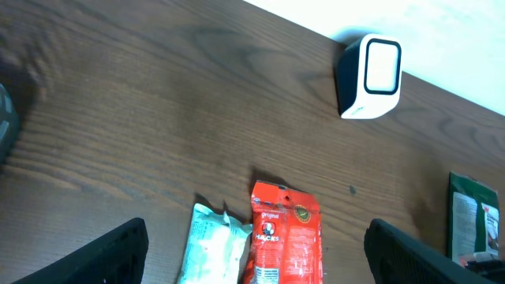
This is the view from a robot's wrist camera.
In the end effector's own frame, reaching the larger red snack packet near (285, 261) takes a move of 4.1 centimetres right, 21.4 centimetres down and 16.0 centimetres forward.
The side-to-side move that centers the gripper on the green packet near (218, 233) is 4.5 centimetres left.
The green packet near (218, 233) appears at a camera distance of 31.7 centimetres.
